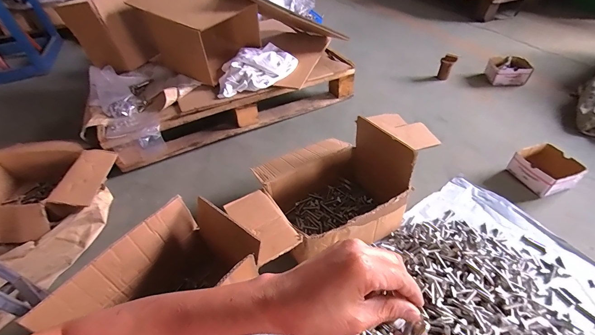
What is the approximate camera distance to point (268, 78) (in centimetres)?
119.0

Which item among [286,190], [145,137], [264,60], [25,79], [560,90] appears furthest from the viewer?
[25,79]

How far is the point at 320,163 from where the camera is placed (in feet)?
2.97

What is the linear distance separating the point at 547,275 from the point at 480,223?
0.642ft

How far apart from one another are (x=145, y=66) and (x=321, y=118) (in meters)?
0.83

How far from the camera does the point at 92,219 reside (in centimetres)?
92.8

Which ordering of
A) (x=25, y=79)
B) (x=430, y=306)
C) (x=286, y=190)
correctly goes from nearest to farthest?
1. (x=430, y=306)
2. (x=286, y=190)
3. (x=25, y=79)

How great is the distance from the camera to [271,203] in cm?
77.7

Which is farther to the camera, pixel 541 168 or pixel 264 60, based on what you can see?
pixel 264 60

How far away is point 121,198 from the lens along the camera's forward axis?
1.02 metres

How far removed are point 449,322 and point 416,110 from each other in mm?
1033

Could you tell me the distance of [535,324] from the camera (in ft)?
2.10

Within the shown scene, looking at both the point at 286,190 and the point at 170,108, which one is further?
the point at 170,108

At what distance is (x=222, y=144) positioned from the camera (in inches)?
50.02

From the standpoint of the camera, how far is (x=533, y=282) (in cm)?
74.7

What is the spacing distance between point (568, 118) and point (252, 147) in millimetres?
1386

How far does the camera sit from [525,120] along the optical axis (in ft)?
4.24

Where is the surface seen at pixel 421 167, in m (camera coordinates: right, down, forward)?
(0.489, -0.002, 1.142)

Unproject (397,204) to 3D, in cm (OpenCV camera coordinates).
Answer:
(26.5, 9.9, 76.6)

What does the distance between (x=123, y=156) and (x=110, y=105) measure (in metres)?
0.22

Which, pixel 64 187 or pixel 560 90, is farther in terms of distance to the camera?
pixel 560 90

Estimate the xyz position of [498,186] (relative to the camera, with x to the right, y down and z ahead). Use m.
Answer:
(0.712, 0.067, 1.021)

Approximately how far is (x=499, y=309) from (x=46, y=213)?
4.097 ft
